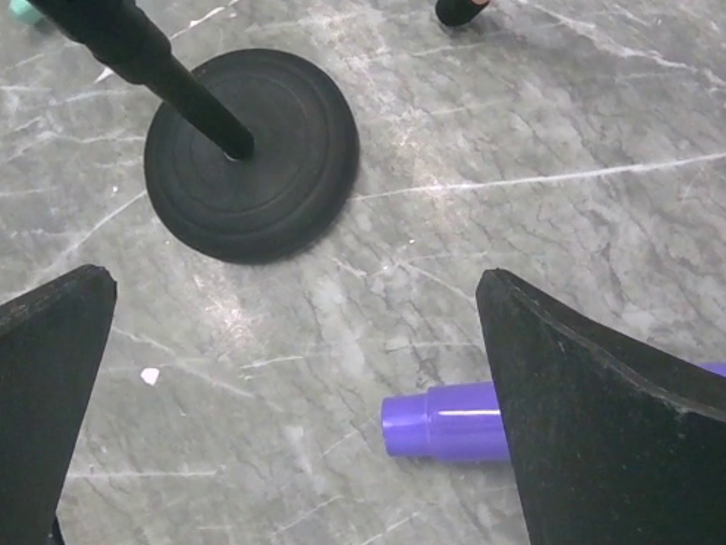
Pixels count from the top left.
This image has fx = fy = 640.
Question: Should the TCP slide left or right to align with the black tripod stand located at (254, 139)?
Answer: Left.

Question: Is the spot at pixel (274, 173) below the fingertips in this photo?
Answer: No.

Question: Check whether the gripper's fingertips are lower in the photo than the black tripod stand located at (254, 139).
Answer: Yes.

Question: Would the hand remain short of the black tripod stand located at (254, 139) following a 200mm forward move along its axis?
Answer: no

